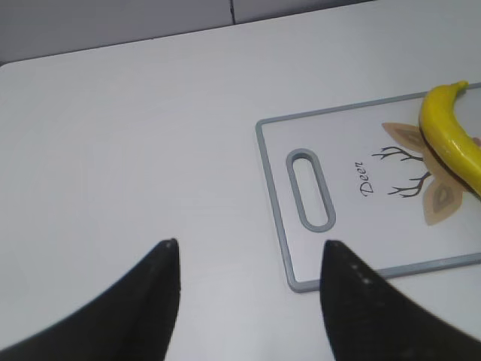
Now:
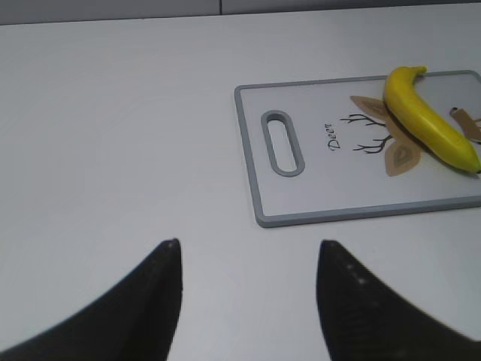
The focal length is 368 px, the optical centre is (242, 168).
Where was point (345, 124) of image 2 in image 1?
[378, 161]
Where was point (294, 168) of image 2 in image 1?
[325, 222]
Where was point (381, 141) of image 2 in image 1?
[418, 180]
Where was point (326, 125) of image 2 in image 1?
[357, 164]
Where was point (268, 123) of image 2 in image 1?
[294, 164]
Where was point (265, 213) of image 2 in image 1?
[297, 278]
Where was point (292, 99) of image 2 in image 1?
[319, 132]
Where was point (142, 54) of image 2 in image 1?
[157, 86]
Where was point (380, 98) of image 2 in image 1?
[416, 124]
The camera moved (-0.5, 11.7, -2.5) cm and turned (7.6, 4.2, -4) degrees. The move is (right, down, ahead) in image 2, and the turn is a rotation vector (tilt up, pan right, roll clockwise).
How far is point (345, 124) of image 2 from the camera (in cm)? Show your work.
Match in image 1: (378, 161)
Lens distortion: small
Without the rotation = (378, 161) rotated by (-7.6, -4.2, 4) degrees = (347, 218)
Shift in y = 218 - 124 = 94 px
Pixels from centre = 218 - 168 = 50 px
Depth = (focal length * move down - pixels from centre * move ahead) / shift = (368 * 11.7 - 50 * (-2.5)) / 94 = (4305.6 - (-125)) / 94 = 4430.6 / 94 = 47.1 cm
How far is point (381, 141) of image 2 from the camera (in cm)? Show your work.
Match in image 1: (418, 180)
Lens distortion: small
Without the rotation = (418, 180) rotated by (-7.6, -4.2, 4) degrees = (385, 239)
Shift in y = 239 - 141 = 98 px
Pixels from centre = 239 - 168 = 71 px
Depth = (focal length * move down - pixels from centre * move ahead) / shift = (368 * 11.7 - 71 * (-2.5)) / 98 = (4305.6 - (-177.5)) / 98 = 4483.1 / 98 = 45.7 cm
